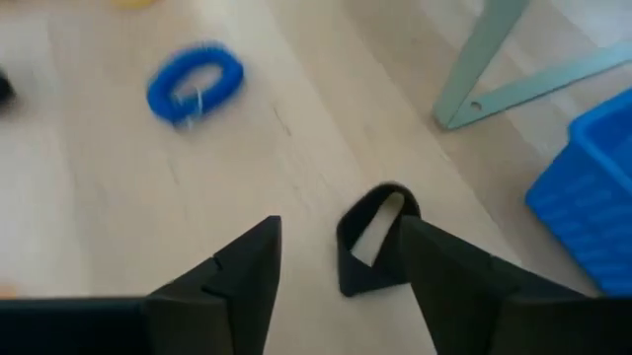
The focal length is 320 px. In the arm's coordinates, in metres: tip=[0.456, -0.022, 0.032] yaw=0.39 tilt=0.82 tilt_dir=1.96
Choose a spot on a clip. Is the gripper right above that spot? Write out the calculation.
Clip: at (373, 242)
Going straight down, the gripper lands at: (338, 255)
Gap right in the image ≈ 0.017 m
Gap up in the image ≈ 0.008 m
Image right, in the arm's axes = (cos(yaw), sin(yaw)) = (cos(0.39), sin(0.39)) = (0.925, 0.380)
Image up, in the arm's axes = (-sin(yaw), cos(yaw)) = (-0.380, 0.925)
Move = gap right · image right + gap up · image up = 0.017 · (0.925, 0.380) + 0.008 · (-0.380, 0.925) = (0.013, 0.014) m
New position = tip + move = (0.456, -0.022) + (0.013, 0.014) = (0.469, -0.008) m
Distance to move = √(0.013² + 0.014²) = 0.019 m
Lined up (within 0.02 m)? 0.019 < 0.02, so yes
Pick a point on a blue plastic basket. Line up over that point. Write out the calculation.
Blue plastic basket: at (592, 192)
Going straight down, the gripper lands at: (338, 255)
Gap right in the image ≈ 0.092 m
Gap up in the image ≈ 0.015 m
Image right, in the arm's axes = (cos(yaw), sin(yaw)) = (cos(0.39), sin(0.39)) = (0.925, 0.380)
Image up, in the arm's axes = (-sin(yaw), cos(yaw)) = (-0.380, 0.925)
Move = gap right · image right + gap up · image up = 0.092 · (0.925, 0.380) + 0.015 · (-0.380, 0.925) = (0.079, 0.049) m
New position = tip + move = (0.456, -0.022) + (0.079, 0.049) = (0.535, 0.027) m
Distance to move = √(0.079² + 0.049²) = 0.093 m
Lined up before moving (within 0.02 m)? 0.093 ≥ 0.02, so no
